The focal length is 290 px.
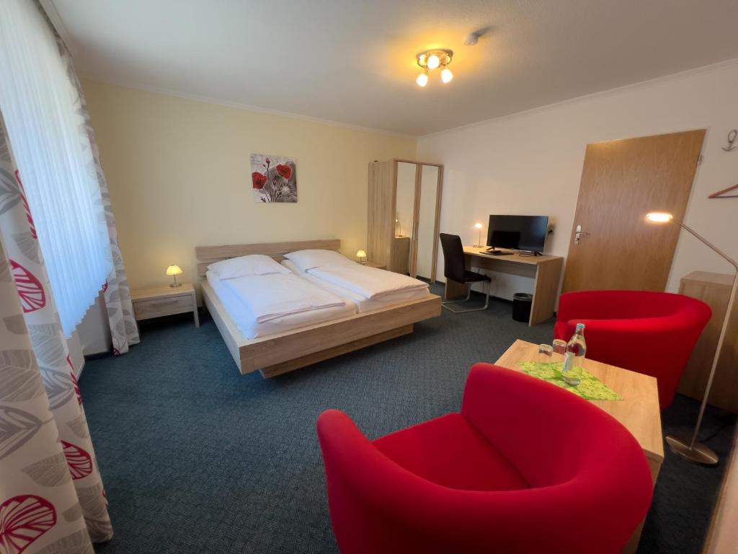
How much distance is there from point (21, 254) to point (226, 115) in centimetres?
296

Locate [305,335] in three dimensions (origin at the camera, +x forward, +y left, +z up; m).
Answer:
(2.10, 0.46, -0.43)

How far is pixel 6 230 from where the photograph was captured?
83cm

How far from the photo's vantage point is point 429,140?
15.3 feet

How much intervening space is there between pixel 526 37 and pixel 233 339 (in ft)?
9.32

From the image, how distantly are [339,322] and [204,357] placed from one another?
124 cm

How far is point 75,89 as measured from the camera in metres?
2.16

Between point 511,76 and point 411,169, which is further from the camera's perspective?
point 411,169

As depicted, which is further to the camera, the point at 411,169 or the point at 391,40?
the point at 411,169

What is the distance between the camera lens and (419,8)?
1684 mm

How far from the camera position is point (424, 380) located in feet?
7.27

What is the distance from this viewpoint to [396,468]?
0.59m

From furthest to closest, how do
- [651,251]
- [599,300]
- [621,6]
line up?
[651,251] > [599,300] > [621,6]

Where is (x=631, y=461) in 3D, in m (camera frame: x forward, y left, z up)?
(0.61, -0.55, -0.38)

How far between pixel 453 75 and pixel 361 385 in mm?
2700

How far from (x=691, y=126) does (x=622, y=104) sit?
58cm

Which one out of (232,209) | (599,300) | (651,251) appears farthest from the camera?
(232,209)

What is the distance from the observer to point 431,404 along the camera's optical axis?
1.96 m

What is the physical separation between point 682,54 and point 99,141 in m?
4.87

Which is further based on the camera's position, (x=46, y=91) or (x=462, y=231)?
(x=462, y=231)

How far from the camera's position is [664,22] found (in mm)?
1759

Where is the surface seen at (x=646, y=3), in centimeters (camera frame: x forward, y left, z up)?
(162, -154, 152)

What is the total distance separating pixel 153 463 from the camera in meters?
1.49
